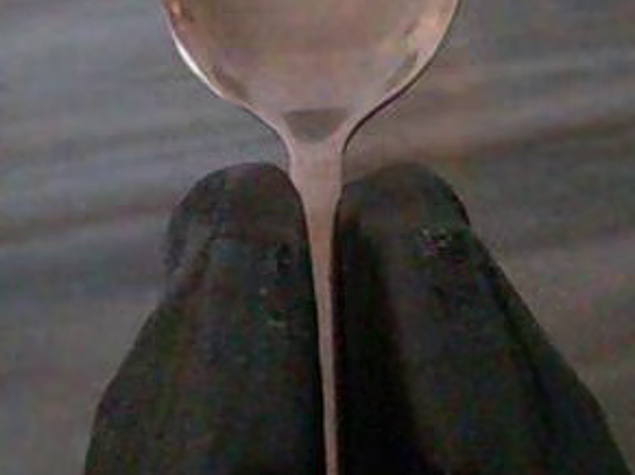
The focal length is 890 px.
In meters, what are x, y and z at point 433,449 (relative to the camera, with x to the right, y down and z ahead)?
(0.008, 0.014, 0.063)

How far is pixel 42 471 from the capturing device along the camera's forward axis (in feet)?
0.522

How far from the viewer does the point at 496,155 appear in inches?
8.68

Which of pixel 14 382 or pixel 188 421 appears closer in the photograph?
pixel 188 421

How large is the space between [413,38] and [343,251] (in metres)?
0.046

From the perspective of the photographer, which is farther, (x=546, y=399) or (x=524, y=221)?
(x=524, y=221)

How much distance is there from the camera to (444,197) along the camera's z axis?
0.089 metres

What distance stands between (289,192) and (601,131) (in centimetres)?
15.1

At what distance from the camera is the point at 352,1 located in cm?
11.8

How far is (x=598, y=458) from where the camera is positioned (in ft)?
0.215

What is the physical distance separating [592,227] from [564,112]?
0.045m

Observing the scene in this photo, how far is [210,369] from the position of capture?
0.065 metres

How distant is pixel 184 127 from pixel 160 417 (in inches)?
7.21

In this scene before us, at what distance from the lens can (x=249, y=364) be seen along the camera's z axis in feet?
0.213

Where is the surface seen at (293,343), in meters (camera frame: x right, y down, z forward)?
(-0.002, 0.008, 0.068)

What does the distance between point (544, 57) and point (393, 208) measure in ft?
0.609

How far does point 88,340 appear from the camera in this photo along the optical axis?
182 mm

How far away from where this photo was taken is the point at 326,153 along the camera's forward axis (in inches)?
4.48

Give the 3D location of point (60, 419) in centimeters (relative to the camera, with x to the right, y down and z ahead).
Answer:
(-4.9, 3.4, 16.8)

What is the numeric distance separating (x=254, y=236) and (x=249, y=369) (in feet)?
0.054

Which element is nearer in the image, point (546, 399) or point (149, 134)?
point (546, 399)

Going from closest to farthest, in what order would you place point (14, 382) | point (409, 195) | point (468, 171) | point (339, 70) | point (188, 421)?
point (188, 421), point (409, 195), point (339, 70), point (14, 382), point (468, 171)

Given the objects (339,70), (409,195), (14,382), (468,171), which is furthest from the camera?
(468,171)
